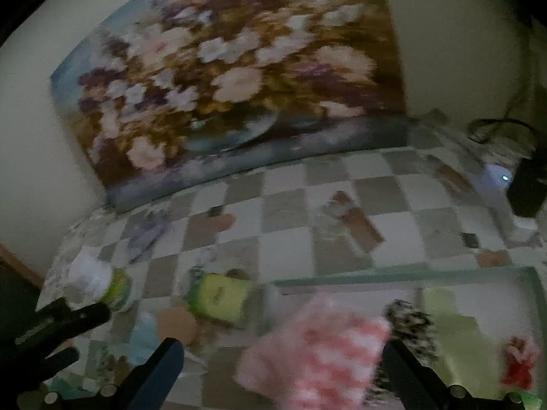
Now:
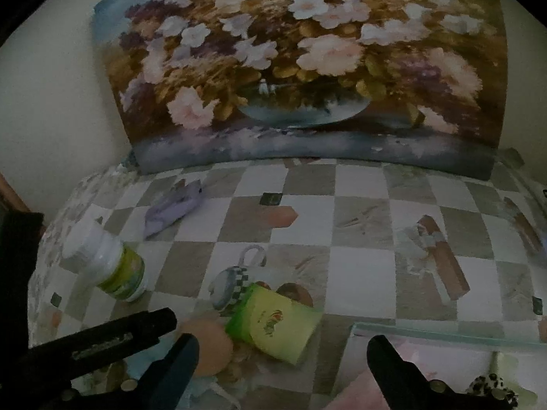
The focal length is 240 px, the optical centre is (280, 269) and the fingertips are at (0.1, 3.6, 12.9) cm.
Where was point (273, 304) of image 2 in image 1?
[217, 283]
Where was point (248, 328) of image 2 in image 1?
[203, 305]
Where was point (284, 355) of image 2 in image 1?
[229, 318]
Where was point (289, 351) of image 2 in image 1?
[232, 314]
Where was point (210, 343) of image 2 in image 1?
[180, 322]
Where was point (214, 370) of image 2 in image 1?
[186, 342]
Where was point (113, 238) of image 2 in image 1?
[105, 263]
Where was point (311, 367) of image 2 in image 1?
[254, 325]
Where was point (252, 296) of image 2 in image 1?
[203, 282]
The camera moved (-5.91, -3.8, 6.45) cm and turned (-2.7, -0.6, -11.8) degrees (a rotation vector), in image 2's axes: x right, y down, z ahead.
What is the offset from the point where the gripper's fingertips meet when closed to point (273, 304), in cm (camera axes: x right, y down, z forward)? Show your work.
In image 1: (217, 283)
Lens distortion: small
Without the rotation = (217, 283) rotated by (2.7, 0.6, 11.8) degrees = (219, 259)
Disparity in x = 219 - 273 = -54 px
Pixels from centre = 219 - 280 = -61 px
Depth = (focal length × move right - pixels from centre × move ahead) / disparity = (240 × (-5.91) - (-61) × 6.45) / (-54) = (-1418.4 - (-393.45)) / (-54) = -1024.95 / (-54) = 19.0 cm
Right of the camera = (x - centre x) × depth / focal length = (273 - 280) × 19.0 / 240 = -0.6 cm
Down from the camera = (y - centre y) × depth / focal length = (304 - 269) × 19.0 / 240 = 2.8 cm
Offset = (right, down, depth) - fingertips = (-0.6, 2.8, 19.0) - (0.1, 3.6, 12.9) = (-0.7, -0.8, 6.1) cm
Between the fingers? no
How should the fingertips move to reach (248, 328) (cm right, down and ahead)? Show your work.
In image 1: (203, 305)
Lens distortion: small
Without the rotation = (203, 305) rotated by (2.7, 0.6, 11.8) degrees = (202, 277)
Disparity in y = 277 - 328 = -51 px
Pixels from centre = 277 - 269 = 8 px
Depth = (focal length × move down - pixels from centre × move ahead) / disparity = (240 × (-3.8) - 8 × 6.45) / (-51) = (-912 - 51.6) / (-51) = -963.6 / (-51) = 18.9 cm
Right of the camera = (x - centre x) × depth / focal length = (248 - 280) × 18.9 / 240 = -2.5 cm
Down from the camera = (y - centre y) × depth / focal length = (328 - 269) × 18.9 / 240 = 4.6 cm
Offset = (right, down, depth) - fingertips = (-2.5, 4.6, 18.9) - (0.1, 3.6, 12.9) = (-2.6, 1.0, 6.0) cm
Between the fingers? no
